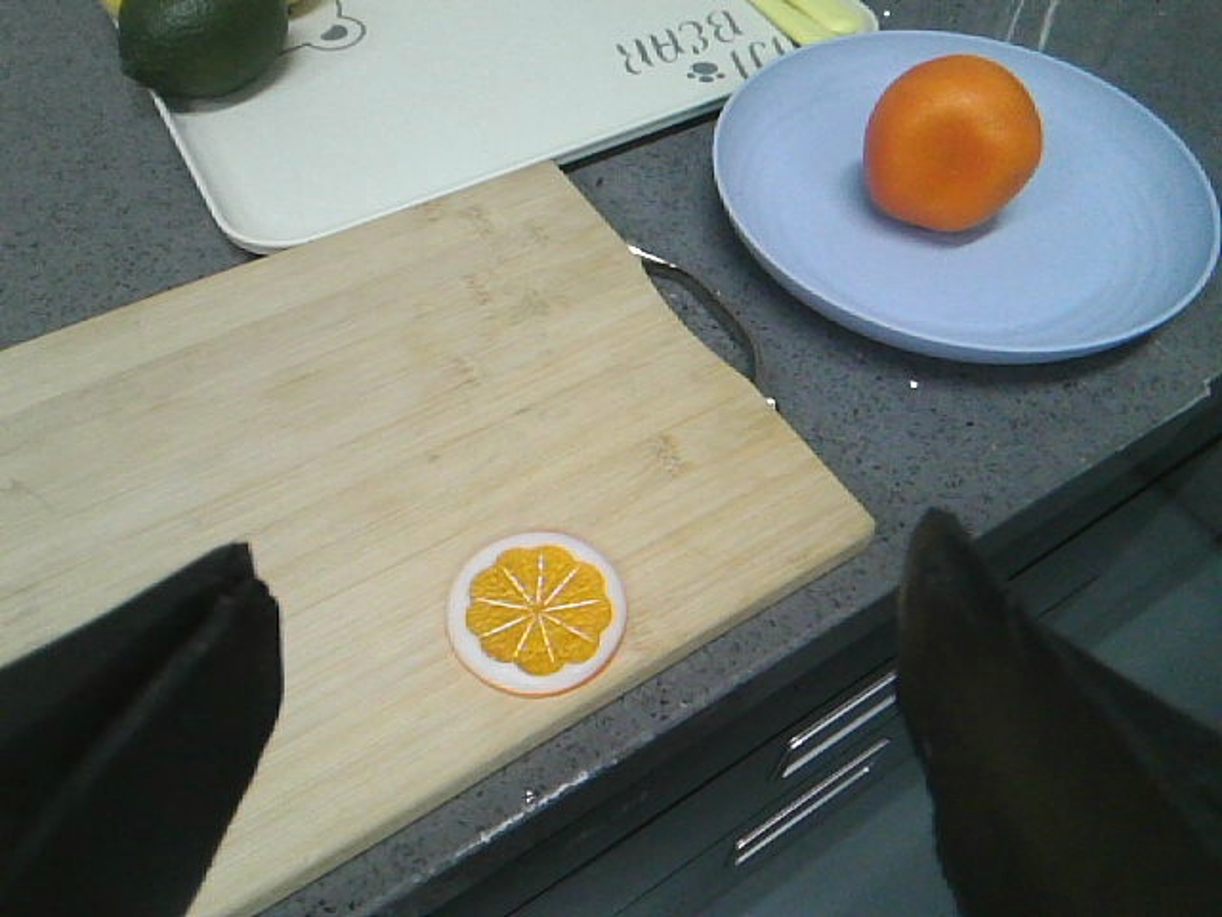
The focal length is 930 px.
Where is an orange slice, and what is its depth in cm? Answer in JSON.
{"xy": [537, 621], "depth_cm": 30.4}
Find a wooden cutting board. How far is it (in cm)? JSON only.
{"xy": [426, 383], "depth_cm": 36.7}
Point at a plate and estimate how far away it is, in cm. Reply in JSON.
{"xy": [1100, 249], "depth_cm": 43.7}
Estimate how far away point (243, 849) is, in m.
0.265
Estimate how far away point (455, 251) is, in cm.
41.1
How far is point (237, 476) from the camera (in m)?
0.338
